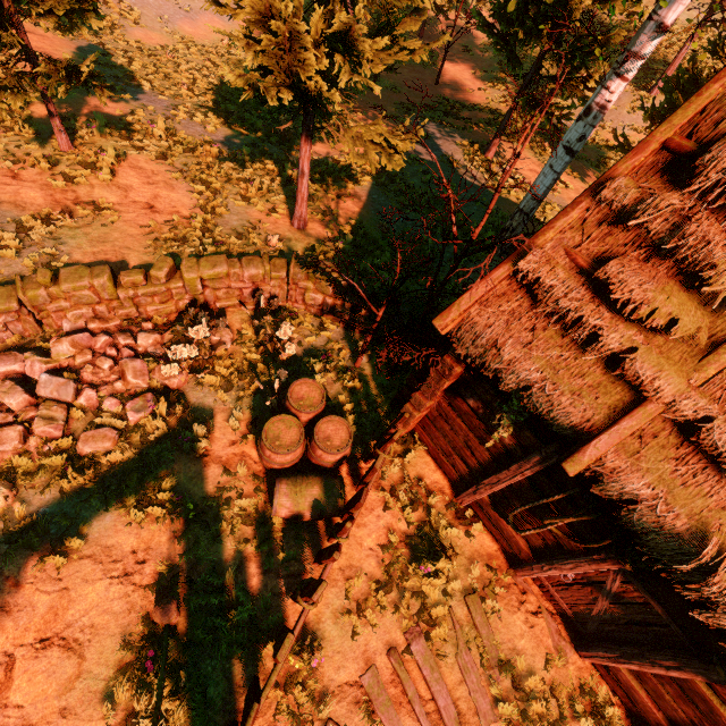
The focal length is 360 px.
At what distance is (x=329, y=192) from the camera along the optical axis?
11.3 meters

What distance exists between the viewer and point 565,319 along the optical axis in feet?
13.0

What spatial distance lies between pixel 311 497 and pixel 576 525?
146 inches

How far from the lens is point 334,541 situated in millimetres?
5855

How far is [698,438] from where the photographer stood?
3438 millimetres

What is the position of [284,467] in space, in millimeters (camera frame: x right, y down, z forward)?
(-1267, 1687, 5836)

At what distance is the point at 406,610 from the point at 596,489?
344cm

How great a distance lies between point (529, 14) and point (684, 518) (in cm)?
1426

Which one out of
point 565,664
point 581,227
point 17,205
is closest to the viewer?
point 581,227

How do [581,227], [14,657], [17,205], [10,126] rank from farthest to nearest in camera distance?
[10,126], [17,205], [14,657], [581,227]

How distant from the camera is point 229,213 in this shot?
31.7ft

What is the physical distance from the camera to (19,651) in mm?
4410

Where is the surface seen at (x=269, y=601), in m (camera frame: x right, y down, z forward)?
(-1.34, 3.41, 5.18)

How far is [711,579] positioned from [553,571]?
2.58 m

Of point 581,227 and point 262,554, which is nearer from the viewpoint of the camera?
point 581,227

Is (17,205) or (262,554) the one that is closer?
(262,554)

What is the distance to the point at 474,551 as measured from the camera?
252 inches

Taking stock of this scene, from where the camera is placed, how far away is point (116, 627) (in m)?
4.69

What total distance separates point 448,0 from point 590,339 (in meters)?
28.2

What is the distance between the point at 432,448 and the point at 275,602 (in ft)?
11.8

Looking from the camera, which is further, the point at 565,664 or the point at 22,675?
the point at 565,664

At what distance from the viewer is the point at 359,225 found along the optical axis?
10.4 meters

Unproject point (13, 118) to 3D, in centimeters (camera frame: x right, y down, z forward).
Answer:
(-926, -647, 960)
